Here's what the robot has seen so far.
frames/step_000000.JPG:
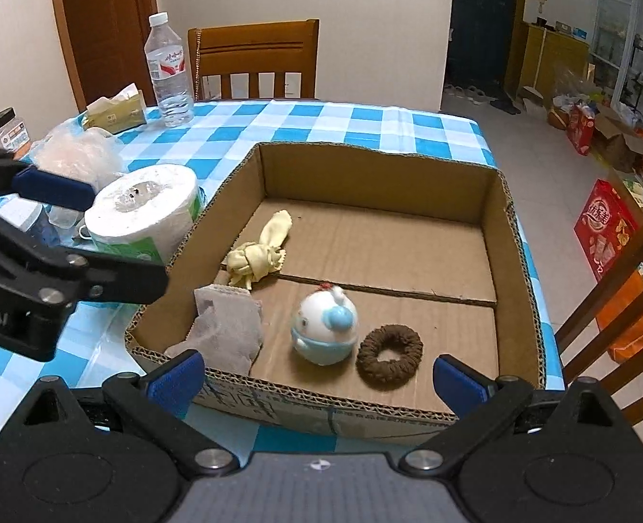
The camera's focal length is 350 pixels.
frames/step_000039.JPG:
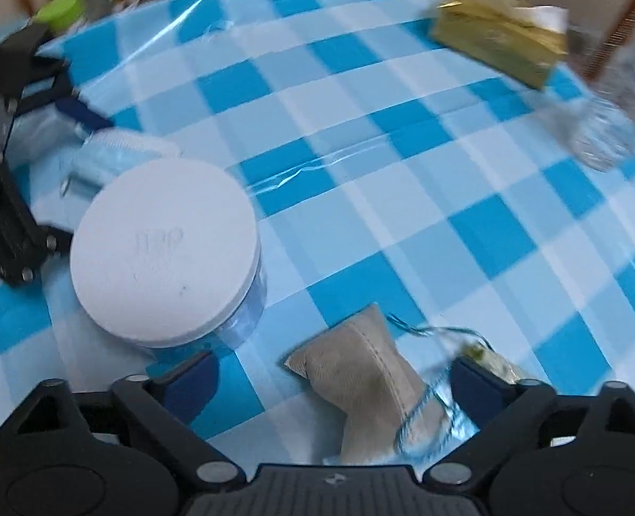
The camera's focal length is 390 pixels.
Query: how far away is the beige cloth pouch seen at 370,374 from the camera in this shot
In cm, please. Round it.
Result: I'd estimate 20 cm.
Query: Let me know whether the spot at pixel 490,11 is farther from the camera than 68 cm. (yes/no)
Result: no
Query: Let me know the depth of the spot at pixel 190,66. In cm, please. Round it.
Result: Depth: 33 cm.
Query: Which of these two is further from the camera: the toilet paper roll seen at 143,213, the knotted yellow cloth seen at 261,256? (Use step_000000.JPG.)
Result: That would be the knotted yellow cloth.
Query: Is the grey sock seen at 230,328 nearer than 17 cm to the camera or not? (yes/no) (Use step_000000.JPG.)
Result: no
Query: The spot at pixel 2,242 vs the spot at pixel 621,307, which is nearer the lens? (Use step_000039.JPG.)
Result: The spot at pixel 2,242 is in front.
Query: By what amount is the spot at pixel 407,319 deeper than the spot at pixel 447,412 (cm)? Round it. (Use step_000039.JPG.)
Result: by 4 cm
